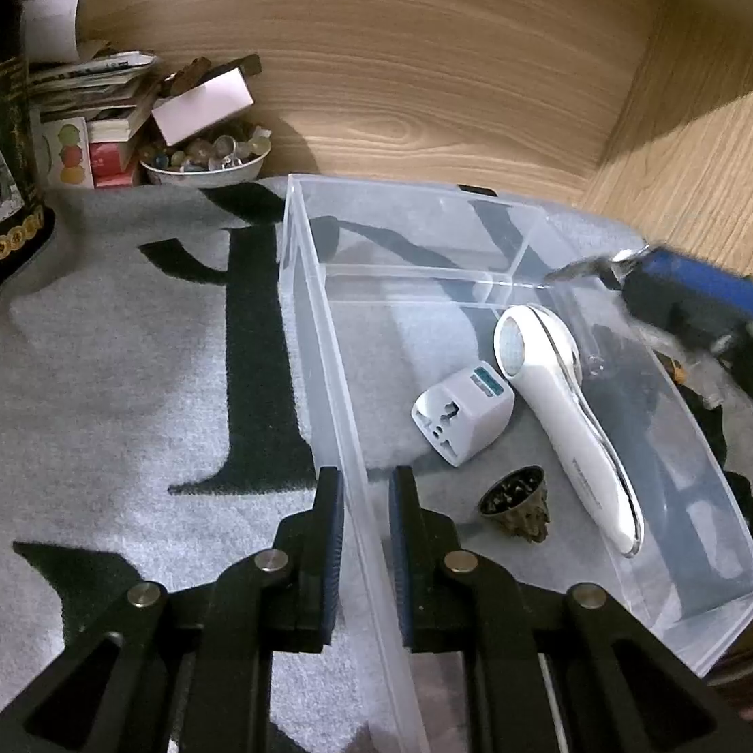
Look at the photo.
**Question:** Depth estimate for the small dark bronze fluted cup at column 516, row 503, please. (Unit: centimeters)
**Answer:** 17cm.

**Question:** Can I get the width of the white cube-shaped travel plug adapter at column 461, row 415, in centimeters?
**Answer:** 4cm.

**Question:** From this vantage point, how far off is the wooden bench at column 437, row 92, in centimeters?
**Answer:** 34cm.

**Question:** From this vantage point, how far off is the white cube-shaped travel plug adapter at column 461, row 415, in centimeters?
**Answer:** 17cm.

